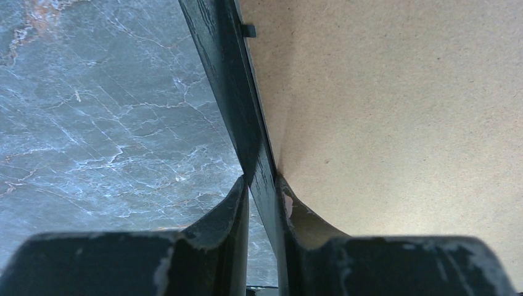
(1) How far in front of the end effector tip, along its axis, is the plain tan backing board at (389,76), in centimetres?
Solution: 0.9 cm
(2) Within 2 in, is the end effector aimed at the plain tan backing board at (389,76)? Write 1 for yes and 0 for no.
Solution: 0
